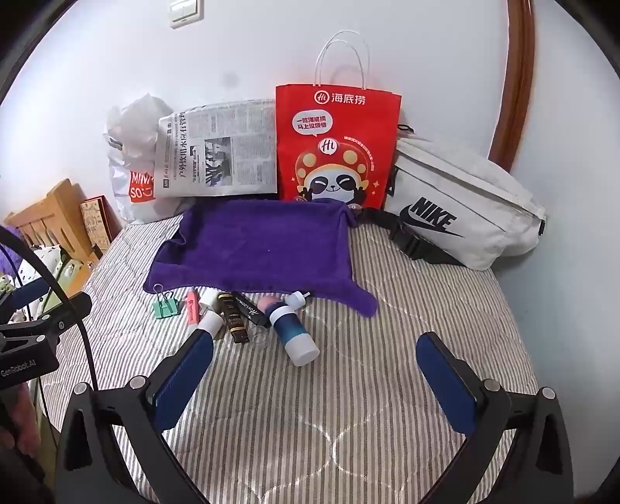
In three-dimensional space, how far apart are pixel (202, 105) and pixel (355, 150)?
They're about 38.3 cm apart.
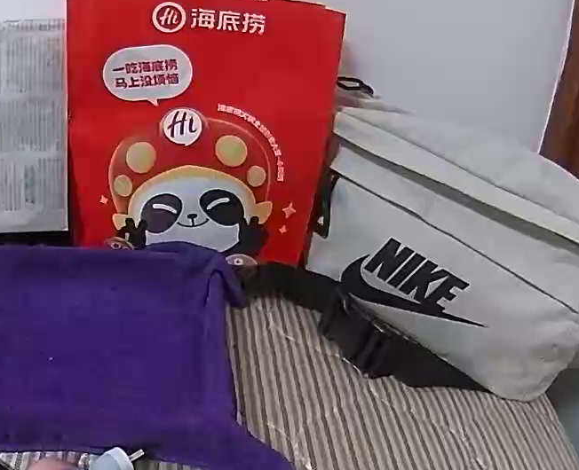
In three-dimensional space, how far apart are pixel (187, 444) and pixel (502, 231)?
They're about 30.0 cm apart.
